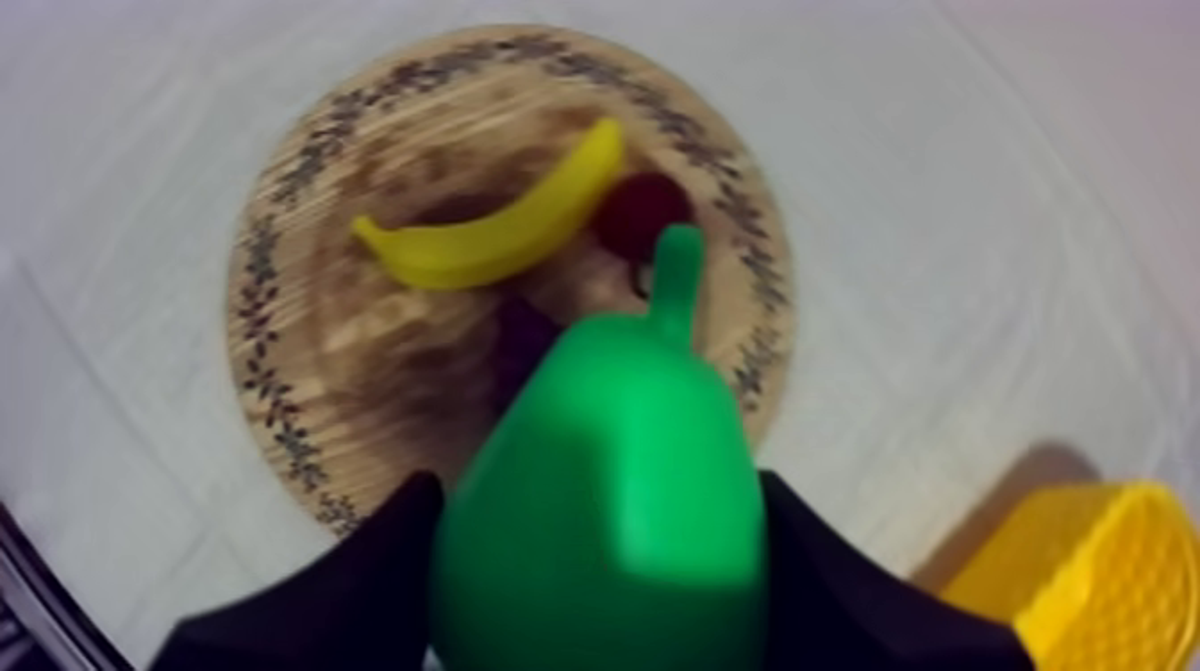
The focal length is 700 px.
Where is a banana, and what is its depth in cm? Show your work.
Position in the image: (465, 254)
Opposite edges: (384, 266), (616, 173)
Size in the image = sqrt((616 - 384)^2 + (266 - 173)^2) = 250 px
Actual size ≈ 12.5 cm
Depth = focal length * actual size / size in the image = 700 * 12.5 / 250 = 35.0 cm
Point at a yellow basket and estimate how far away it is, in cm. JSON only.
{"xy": [1090, 595], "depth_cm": 40.2}
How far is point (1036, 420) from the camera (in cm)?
40.9
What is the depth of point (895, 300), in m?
0.395
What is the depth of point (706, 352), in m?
0.366
